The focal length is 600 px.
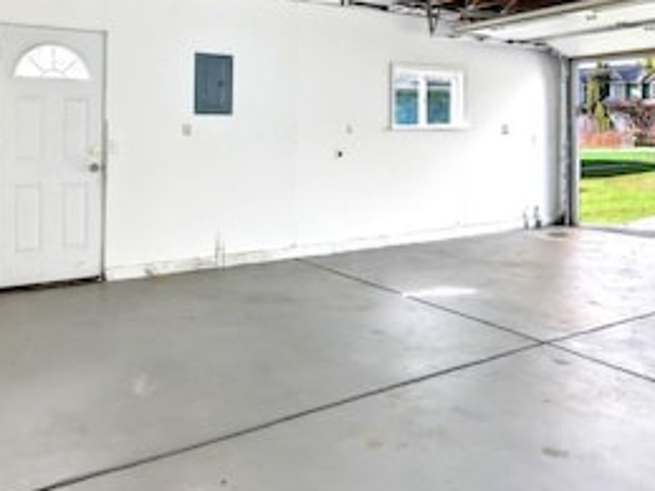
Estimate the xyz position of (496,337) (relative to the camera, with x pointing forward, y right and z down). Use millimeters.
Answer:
(4029, 1038, 533)

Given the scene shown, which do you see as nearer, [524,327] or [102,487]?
[102,487]

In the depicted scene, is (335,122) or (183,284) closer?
(183,284)

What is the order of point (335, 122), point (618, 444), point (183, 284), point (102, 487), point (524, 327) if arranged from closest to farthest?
point (102, 487) < point (618, 444) < point (524, 327) < point (183, 284) < point (335, 122)

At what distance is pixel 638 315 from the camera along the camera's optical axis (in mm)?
4660

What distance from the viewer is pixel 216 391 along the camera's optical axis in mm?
3094

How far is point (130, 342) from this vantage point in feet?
12.1

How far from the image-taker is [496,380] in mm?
3352

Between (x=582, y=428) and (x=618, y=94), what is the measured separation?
1923 cm

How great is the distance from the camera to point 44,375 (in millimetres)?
3176

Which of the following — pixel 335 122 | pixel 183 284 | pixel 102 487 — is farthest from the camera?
pixel 335 122

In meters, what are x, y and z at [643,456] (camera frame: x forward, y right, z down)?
(2.67, 1.24, 0.80)

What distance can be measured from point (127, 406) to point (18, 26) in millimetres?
3161

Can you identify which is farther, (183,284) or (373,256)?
(373,256)

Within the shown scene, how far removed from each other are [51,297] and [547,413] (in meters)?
3.48

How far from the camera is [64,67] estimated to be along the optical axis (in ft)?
14.9

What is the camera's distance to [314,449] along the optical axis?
2.60 m

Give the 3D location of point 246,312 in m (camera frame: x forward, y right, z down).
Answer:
(4.36, -0.61, 0.44)

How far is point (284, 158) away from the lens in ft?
19.5

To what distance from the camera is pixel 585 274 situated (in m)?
5.90

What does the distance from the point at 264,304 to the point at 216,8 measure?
2777 mm

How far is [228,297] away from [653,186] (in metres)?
10.7

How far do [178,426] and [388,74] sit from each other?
16.1 feet
